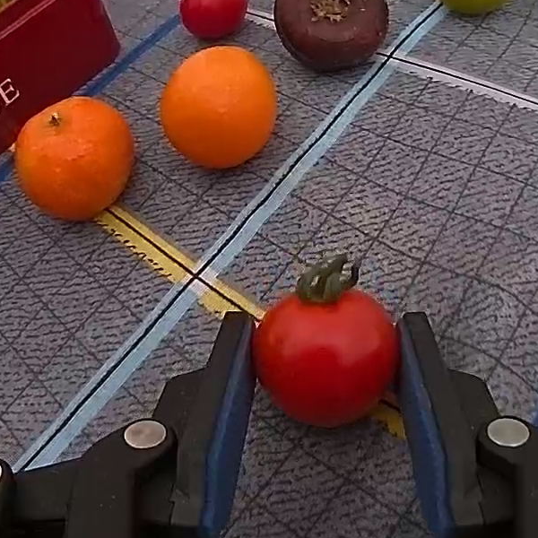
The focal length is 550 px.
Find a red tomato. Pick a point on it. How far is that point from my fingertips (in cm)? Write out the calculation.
Where the fingertips would meet: at (326, 340), depth ≈ 12.9 cm
Red tomato: at (325, 355), depth ≈ 10.1 cm
Ahead = object depth − fingertip depth = 10.1 − 12.9 = -2.8 cm
Right of the fingertips ≈ 0.0 cm
Down from the fingertips ≈ -0.5 cm
Distance = √(ahead² + right² + down²) = √((-2.8)² + 0.0² + (-0.5)²) = 2.8 cm
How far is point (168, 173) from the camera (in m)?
0.18
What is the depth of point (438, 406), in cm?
8.6
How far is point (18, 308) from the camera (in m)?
0.15
